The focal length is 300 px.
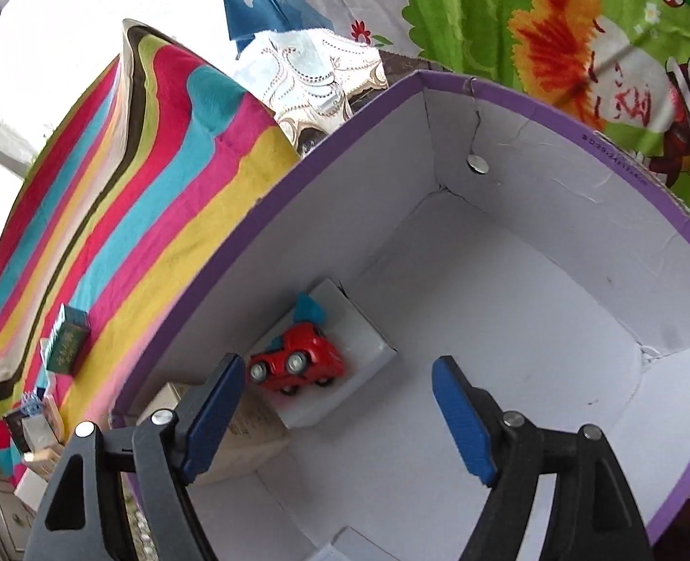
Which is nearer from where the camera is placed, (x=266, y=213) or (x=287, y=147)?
(x=266, y=213)

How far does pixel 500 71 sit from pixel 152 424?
26.7cm

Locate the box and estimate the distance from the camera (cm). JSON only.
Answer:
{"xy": [505, 364], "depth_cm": 17.6}

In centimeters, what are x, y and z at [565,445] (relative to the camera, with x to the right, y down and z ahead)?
(6.2, 4.6, 5.7)

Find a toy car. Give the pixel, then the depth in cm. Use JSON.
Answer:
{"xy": [299, 359], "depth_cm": 15.2}

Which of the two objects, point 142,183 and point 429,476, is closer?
point 429,476

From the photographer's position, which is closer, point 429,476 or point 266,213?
point 266,213

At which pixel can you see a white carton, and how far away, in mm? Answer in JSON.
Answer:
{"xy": [364, 344], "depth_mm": 179}

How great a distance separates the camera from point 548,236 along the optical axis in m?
0.172

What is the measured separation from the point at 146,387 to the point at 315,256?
5.44 inches

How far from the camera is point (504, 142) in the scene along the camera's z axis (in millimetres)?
145

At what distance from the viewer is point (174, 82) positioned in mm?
189

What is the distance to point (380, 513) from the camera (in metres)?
0.165

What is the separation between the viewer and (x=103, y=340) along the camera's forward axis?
0.180 m

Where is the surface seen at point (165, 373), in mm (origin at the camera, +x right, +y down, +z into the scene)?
(-108, 57, 152)

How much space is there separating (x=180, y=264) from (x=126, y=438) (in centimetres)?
12.8

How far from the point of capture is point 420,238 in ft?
0.743

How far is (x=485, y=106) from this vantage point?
0.434 feet

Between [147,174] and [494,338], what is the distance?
0.343m

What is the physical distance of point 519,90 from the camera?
0.154 metres
